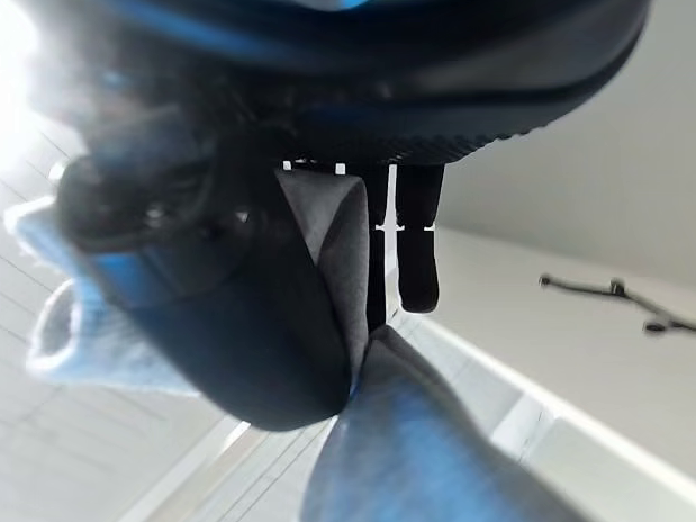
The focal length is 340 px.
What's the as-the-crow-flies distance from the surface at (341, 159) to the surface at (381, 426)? 6.7 cm
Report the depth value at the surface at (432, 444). 7.9 cm
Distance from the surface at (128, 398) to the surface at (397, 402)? 123.8 cm
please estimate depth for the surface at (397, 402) 9.1 cm
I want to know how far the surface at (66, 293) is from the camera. 6.9 cm
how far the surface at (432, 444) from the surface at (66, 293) 8.6 cm
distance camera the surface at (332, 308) 8.7 cm
